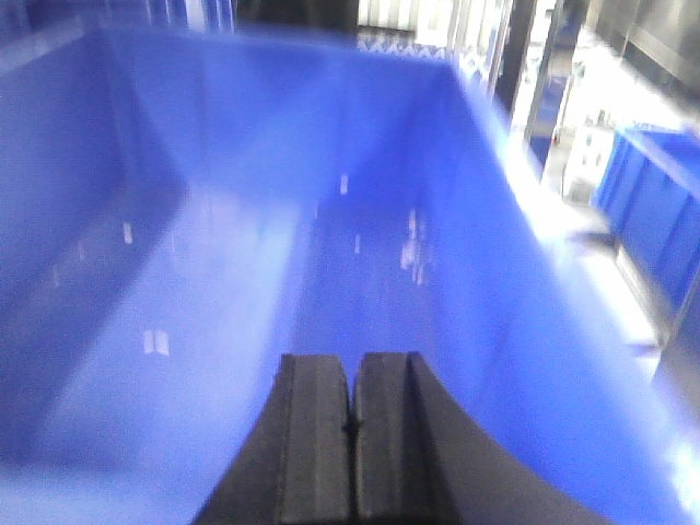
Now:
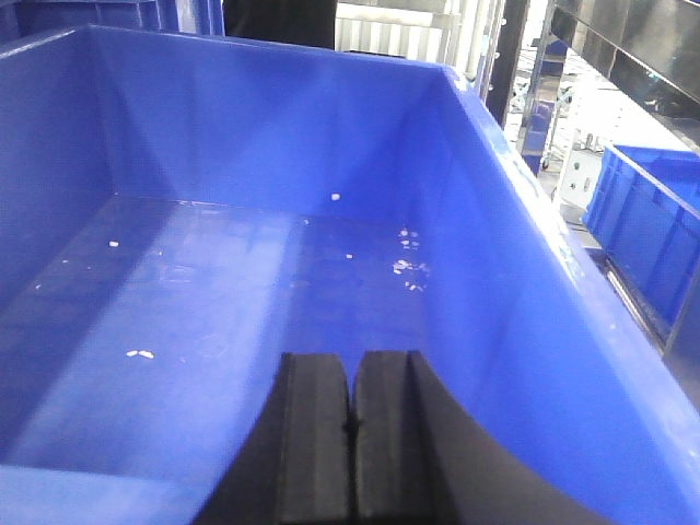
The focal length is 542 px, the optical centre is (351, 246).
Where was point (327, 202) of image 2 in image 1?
[336, 193]
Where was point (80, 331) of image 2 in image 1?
[97, 327]
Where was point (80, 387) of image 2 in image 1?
[99, 382]
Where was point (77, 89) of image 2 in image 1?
[88, 84]
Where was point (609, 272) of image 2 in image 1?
[618, 255]
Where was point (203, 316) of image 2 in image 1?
[215, 311]
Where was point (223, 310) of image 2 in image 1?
[234, 304]
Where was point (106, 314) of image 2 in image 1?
[122, 309]
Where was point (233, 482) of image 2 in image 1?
on the gripper
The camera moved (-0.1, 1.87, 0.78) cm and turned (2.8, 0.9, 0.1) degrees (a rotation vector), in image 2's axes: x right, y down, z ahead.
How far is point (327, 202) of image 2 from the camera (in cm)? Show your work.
In image 1: (336, 193)
Lens distortion: small
Corrected for the turn = (336, 193) rotated by (-2.8, -0.9, -0.1) degrees = (327, 220)
Parallax in y = 220 - 202 = 18 px
Pixels from centre = 220 - 246 = -26 px
Depth = (focal length * move down - pixels from centre * move ahead) / parallax = (542 * 1.87 - (-26) * 0.78) / 18 = (1013.54 - (-20.28)) / 18 = 1033.82 / 18 = 57.4 cm
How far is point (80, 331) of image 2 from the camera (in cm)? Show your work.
In image 1: (97, 327)
Lens distortion: small
Corrected for the turn = (97, 327) rotated by (-2.8, -0.9, -0.1) degrees = (84, 355)
Parallax in y = 355 - 331 = 24 px
Pixels from centre = 355 - 246 = 109 px
Depth = (focal length * move down - pixels from centre * move ahead) / parallax = (542 * 1.87 - 109 * 0.78) / 24 = (1013.54 - 85.02) / 24 = 928.52 / 24 = 38.7 cm
